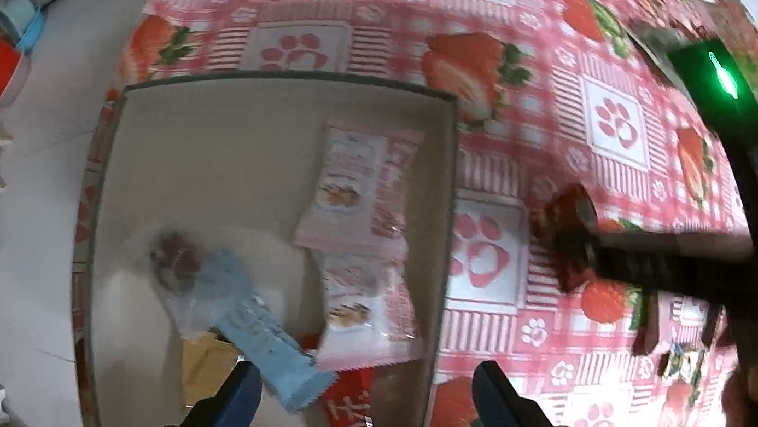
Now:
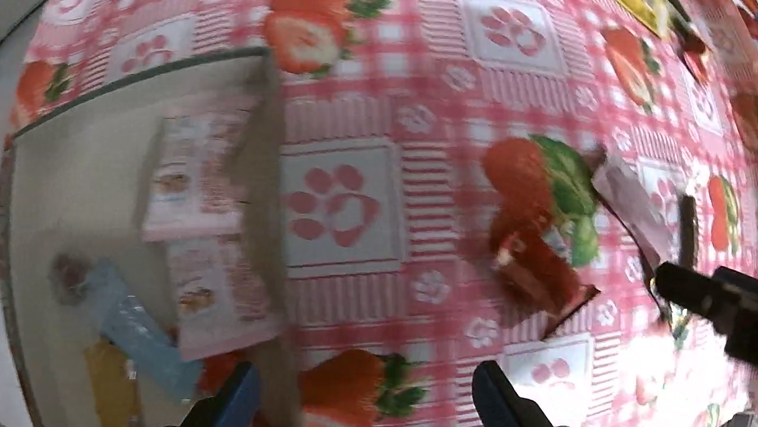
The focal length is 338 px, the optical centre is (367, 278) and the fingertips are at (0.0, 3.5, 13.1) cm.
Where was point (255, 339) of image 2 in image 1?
[394, 359]
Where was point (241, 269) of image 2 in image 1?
[399, 293]
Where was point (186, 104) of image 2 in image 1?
[350, 118]
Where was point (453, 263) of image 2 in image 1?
[554, 314]
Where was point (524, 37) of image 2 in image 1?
[624, 130]
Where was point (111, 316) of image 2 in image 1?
[231, 311]
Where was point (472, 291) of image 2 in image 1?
[561, 339]
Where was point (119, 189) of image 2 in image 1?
[264, 183]
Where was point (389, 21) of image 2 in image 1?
[530, 92]
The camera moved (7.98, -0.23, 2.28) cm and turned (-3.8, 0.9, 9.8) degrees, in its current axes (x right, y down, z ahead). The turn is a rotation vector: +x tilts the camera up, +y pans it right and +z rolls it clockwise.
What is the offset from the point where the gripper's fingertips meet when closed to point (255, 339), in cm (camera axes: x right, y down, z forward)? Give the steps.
Match in image 1: (394, 359)
Lens distortion: small
Corrected for the turn = (394, 359) rotated by (3.8, -0.9, -9.8) degrees = (400, 330)
Disparity in x = 400 - 255 = 145 px
Pixels from centre = 400 - 367 = 33 px
Depth = (focal length · move right - pixels from centre · move ahead) / disparity = (338 · 7.98 - 33 · 2.28) / 145 = (2697.24 - 75.24) / 145 = 2622 / 145 = 18.1 cm
Right of the camera ≈ -6.3 cm
Down from the camera ≈ 3.4 cm
Offset = (right, down, depth) - fingertips = (-6.3, 3.4, 18.1) - (0.0, 3.5, 13.1) = (-6.3, -0.1, 5.0) cm
Is that point where the fingertips would close? no
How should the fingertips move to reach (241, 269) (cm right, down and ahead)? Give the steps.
Match in image 1: (399, 293)
Lens distortion: small
Corrected for the turn = (399, 293) rotated by (3.8, -0.9, -9.8) degrees = (394, 265)
Disparity in x = 394 - 241 = 153 px
Pixels from centre = 394 - 367 = 27 px
Depth = (focal length · move right - pixels from centre · move ahead) / disparity = (338 · 7.98 - 27 · 2.28) / 153 = (2697.24 - 61.56) / 153 = 2635.68 / 153 = 17.2 cm
Right of the camera ≈ -6.8 cm
Down from the camera ≈ -0.5 cm
Offset = (right, down, depth) - fingertips = (-6.8, -0.5, 17.2) - (0.0, 3.5, 13.1) = (-6.8, -4.0, 4.1) cm
Is that point where the fingertips would close? no
